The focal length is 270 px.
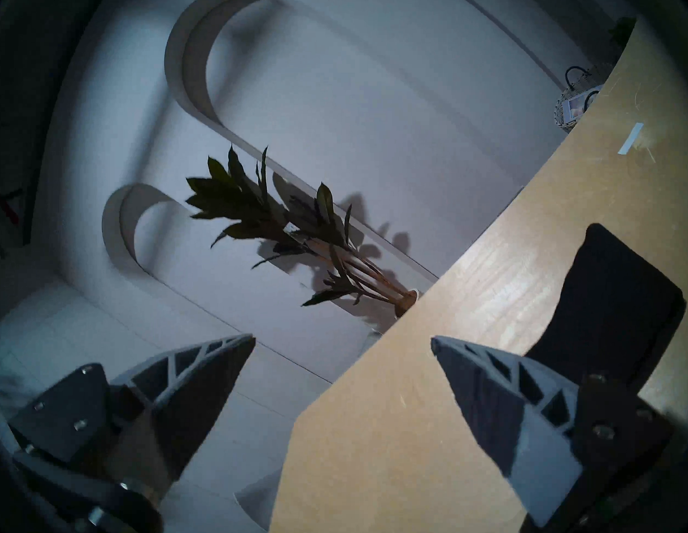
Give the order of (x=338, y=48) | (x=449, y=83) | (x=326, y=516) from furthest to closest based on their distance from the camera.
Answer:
(x=338, y=48), (x=449, y=83), (x=326, y=516)

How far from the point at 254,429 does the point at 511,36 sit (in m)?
3.173

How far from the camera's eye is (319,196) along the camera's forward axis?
1.408 metres

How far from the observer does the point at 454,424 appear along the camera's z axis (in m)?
0.214

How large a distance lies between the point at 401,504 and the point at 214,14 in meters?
2.151

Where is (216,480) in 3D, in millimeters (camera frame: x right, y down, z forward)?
(-830, 1401, 1495)

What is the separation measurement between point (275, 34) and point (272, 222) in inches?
42.63

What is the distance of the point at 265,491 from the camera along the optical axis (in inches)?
59.15

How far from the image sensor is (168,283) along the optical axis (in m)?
1.965

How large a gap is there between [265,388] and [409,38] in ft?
8.217

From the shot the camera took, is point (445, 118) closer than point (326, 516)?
No

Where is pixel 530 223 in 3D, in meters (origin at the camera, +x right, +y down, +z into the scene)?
(0.200, -0.045, 0.265)

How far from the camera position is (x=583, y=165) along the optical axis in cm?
23.0

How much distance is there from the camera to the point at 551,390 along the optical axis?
0.203 feet

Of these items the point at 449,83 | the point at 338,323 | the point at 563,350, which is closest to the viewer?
the point at 563,350

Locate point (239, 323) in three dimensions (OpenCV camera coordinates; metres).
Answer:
(-0.827, 0.460, 2.072)

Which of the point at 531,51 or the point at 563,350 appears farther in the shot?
the point at 531,51

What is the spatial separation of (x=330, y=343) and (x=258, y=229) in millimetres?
1150

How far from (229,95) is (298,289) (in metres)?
1.316

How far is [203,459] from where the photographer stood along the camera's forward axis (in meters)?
1.549

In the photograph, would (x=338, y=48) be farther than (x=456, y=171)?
No

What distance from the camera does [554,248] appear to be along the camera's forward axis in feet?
0.726

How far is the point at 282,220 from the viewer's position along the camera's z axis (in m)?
1.475
